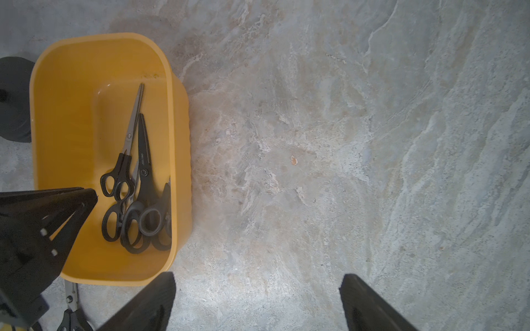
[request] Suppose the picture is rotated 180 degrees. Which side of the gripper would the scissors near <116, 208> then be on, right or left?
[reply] right
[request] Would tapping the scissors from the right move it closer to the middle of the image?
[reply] no
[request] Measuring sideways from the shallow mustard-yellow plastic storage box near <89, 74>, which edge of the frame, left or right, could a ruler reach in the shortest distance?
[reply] left
